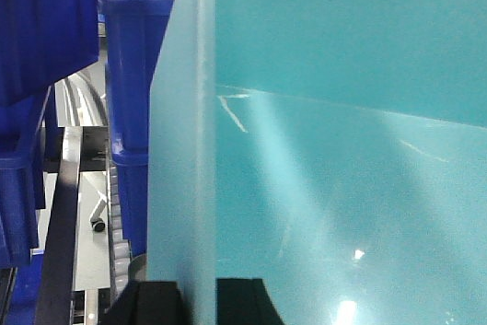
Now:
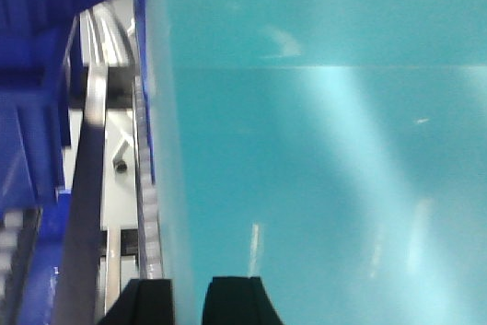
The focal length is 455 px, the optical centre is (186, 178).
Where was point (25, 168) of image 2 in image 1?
[0, 228]
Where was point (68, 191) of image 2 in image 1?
[42, 250]
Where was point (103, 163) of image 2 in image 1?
[76, 221]
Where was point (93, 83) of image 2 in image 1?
[68, 145]
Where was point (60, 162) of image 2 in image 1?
[34, 222]
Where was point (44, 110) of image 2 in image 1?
[19, 173]
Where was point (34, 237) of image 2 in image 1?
[8, 296]
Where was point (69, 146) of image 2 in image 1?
[43, 207]
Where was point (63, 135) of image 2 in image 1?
[37, 196]
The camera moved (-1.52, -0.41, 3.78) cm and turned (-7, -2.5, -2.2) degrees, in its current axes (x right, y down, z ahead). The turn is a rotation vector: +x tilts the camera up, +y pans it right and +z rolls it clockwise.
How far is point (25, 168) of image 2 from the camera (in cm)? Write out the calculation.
In image 1: (0, 228)
Lens distortion: small
Without the rotation = (0, 228) rotated by (7, 2.5, 2.2) degrees = (23, 165)
Shift in y = 165 - 168 = -3 px, too small to triangulate
Depth ~ 54.8 cm
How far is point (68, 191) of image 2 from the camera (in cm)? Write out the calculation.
In image 1: (42, 250)
Lens distortion: small
Without the rotation = (42, 250) rotated by (7, 2.5, 2.2) degrees = (63, 188)
Shift in x = 63 - 68 = -5 px, too small to triangulate
Depth ~ 61.2 cm
